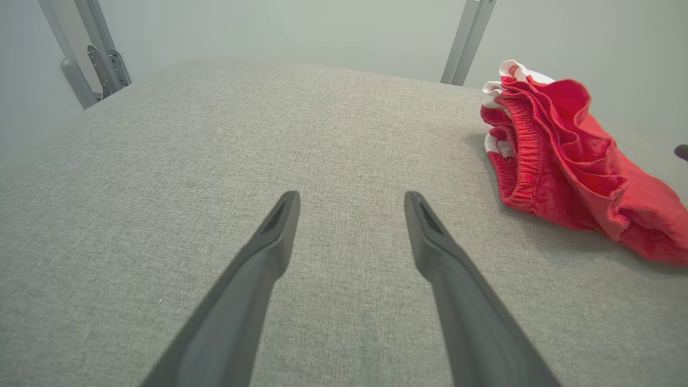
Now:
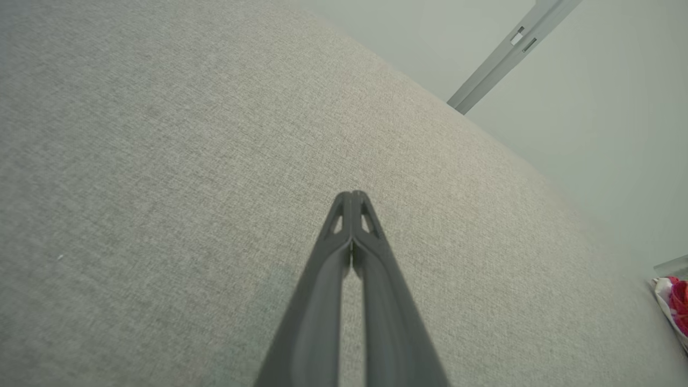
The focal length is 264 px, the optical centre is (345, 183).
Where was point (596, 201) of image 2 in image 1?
[641, 106]
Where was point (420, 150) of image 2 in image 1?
[413, 131]
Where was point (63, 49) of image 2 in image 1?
[117, 166]
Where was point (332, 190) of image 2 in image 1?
[342, 190]
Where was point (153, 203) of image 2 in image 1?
[211, 245]
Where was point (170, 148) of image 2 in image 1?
[210, 204]
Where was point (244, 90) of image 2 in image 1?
[249, 143]
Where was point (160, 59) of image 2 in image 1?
[183, 147]
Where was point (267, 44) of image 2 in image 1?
[257, 103]
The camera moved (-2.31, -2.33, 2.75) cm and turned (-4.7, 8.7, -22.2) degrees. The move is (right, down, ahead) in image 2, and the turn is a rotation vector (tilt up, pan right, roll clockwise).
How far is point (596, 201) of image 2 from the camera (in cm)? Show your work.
Same point in image 1: (641, 106)
Lens distortion: too large to triangulate
Estimated depth ≈ 81.7 cm
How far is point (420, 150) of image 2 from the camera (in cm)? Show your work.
Same point in image 1: (413, 131)
Lens distortion: small
Corrected for the turn = (413, 131) rotated by (4.7, -8.7, 22.2) degrees = (391, 132)
Parallax in x = 391 - 420 = -29 px
Pixels from centre = 391 - 345 = 46 px
Depth = (focal length * move right - pixels from centre * move ahead) / parallax = (264 * (-2.31) - 46 * 2.75) / (-29) = (-609.84 - 126.5) / (-29) = -736.34 / (-29) = 25.4 cm
